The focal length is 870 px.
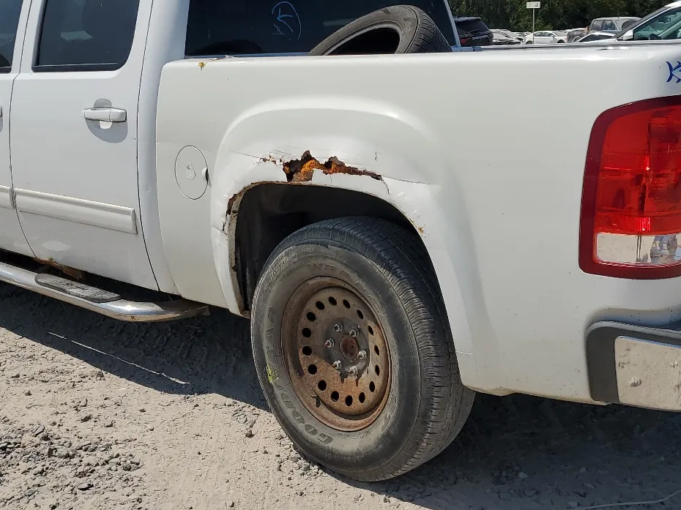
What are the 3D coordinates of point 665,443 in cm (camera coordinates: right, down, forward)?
(125, 72, 335)

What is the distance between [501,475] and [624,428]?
0.62 meters

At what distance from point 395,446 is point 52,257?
2238 mm

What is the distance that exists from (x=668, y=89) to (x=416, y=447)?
1.40 m

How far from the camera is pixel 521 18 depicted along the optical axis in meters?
76.7

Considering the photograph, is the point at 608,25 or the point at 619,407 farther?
the point at 608,25

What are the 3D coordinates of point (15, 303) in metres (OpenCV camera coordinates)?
(-2.02, 0.29, 5.47)

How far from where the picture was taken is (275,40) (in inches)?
155

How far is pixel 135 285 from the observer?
424 cm

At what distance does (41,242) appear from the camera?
171 inches

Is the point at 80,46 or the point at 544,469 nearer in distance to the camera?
the point at 544,469

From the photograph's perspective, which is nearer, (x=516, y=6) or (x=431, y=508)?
(x=431, y=508)

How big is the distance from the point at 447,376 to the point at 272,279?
0.77 meters

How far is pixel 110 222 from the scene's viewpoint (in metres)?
3.81

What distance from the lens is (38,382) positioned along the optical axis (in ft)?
13.8

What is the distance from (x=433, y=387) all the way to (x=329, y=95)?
102cm

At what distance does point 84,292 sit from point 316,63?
177cm

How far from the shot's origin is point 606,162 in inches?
89.9

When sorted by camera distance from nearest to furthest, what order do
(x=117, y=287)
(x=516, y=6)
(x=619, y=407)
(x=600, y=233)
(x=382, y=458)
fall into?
(x=600, y=233), (x=382, y=458), (x=619, y=407), (x=117, y=287), (x=516, y=6)

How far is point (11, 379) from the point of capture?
13.9ft

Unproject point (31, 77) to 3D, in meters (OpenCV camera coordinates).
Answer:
(-1.48, -0.86, 4.16)

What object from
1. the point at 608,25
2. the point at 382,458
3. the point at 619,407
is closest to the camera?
the point at 382,458

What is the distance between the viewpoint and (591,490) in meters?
3.07
